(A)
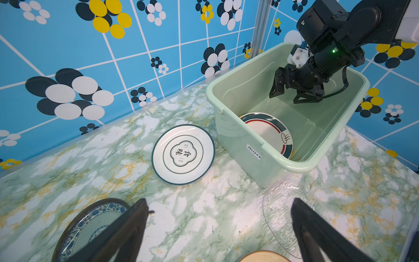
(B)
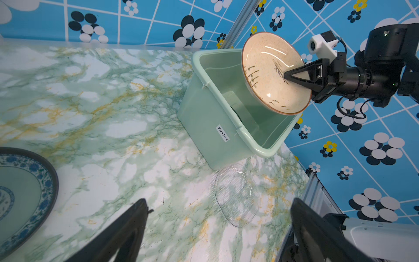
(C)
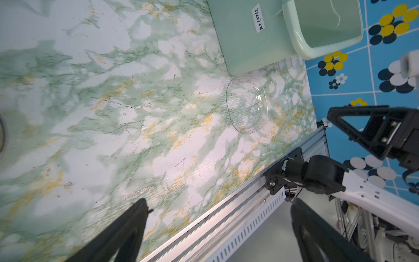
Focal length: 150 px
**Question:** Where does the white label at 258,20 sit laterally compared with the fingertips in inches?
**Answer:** 2.9 to the right

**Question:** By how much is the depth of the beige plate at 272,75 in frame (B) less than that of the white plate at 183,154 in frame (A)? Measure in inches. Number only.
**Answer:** 4.5

